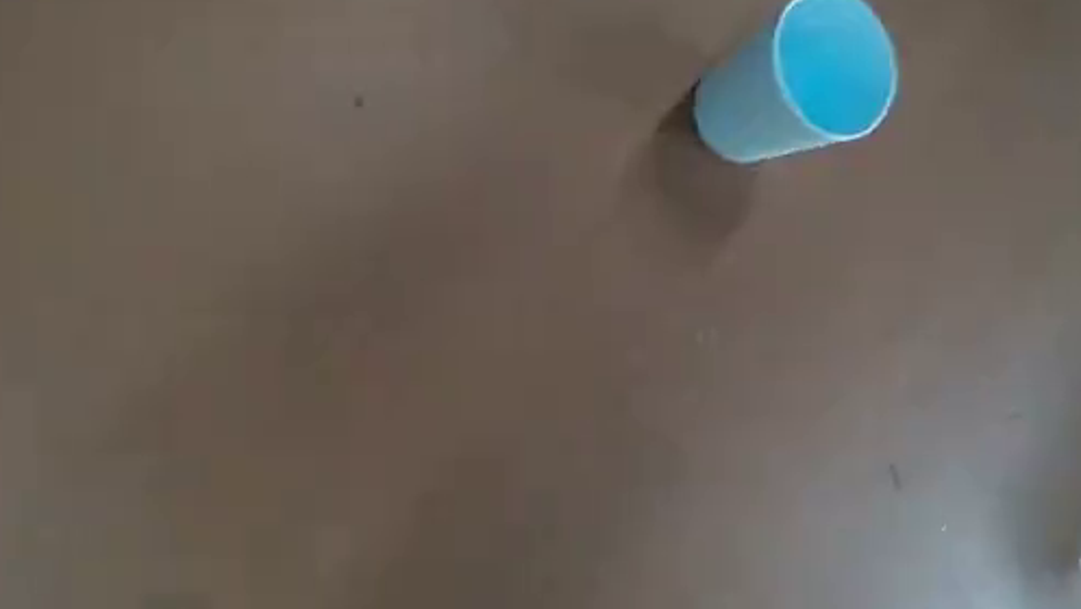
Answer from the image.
(1) The light-blue cup seen at column 810, row 83 width? (Unit: cm)
Solution: Approximately 6.8 cm
